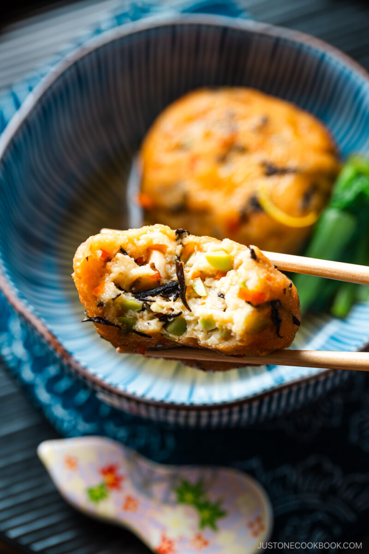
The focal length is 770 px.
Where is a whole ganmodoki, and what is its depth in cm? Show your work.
Pixel: (238, 167)
Endpoints: (140, 155), (333, 180)
Size in the image = √((333 - 140)² + (180 - 155)²) = 195 px
Actual size ≈ 7.1 cm
Distance from the camera = focal length × actual size / size in the image = 770 × 7.1 / 195 = 28.0 cm
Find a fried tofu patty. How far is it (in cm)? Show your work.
Pixel: (183, 292)
Endpoints: (74, 272), (298, 312)
Size in the image = √((298 - 74)² + (312 - 272)²) = 228 px
Actual size ≈ 5.8 cm
Distance from the camera = focal length × actual size / size in the image = 770 × 5.8 / 228 = 19.6 cm
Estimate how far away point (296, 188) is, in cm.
27.8
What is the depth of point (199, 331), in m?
0.194
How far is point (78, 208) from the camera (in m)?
0.311
